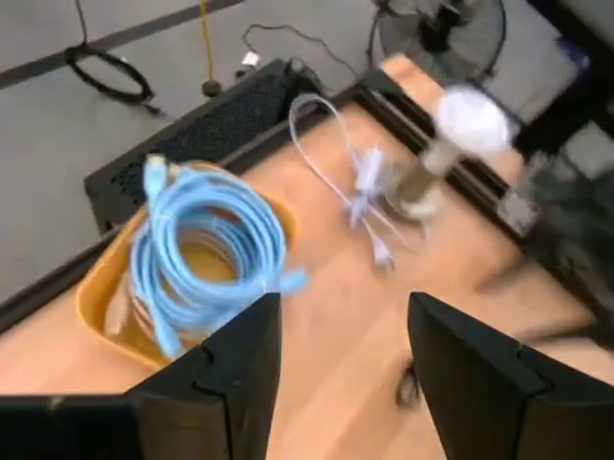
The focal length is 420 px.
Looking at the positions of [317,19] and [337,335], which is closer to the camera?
[337,335]

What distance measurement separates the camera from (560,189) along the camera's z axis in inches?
12.37

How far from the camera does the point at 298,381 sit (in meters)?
0.438

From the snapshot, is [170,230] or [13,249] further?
[13,249]

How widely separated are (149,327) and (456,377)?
34.1 centimetres

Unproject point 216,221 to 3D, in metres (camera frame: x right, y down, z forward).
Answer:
(-0.094, -0.009, 0.433)

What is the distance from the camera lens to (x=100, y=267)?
35.8 cm

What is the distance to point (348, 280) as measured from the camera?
1.685ft

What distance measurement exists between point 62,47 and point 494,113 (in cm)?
172.7

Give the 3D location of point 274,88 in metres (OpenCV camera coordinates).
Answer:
(-0.080, -0.346, 1.017)

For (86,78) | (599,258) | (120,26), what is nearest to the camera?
(599,258)

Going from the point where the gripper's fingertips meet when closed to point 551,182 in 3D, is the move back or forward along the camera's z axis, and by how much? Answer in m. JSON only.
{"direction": "forward", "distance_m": 0.212}

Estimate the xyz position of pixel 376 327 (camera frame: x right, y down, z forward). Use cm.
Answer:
(8.3, 11.7, 49.5)

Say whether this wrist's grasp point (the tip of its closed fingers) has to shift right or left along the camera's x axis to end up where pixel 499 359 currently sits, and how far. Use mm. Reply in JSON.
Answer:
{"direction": "right", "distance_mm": 23}

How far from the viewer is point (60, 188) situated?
1343 millimetres

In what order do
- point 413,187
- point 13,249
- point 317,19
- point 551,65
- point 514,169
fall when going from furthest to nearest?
point 551,65, point 317,19, point 13,249, point 514,169, point 413,187

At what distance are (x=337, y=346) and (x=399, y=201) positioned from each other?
224 mm

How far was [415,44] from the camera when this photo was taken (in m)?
1.784

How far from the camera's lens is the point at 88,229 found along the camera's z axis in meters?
1.303

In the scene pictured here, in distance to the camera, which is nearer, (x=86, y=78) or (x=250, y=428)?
(x=250, y=428)

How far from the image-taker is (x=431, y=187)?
56.2cm

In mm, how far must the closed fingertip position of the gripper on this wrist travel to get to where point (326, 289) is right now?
394

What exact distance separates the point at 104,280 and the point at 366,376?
29.1 centimetres

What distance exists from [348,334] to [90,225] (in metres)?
1.120

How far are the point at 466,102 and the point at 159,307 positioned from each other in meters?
0.389

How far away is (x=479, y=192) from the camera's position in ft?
2.080

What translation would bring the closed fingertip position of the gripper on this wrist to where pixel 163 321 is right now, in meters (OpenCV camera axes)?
(-0.134, 0.059, 0.246)
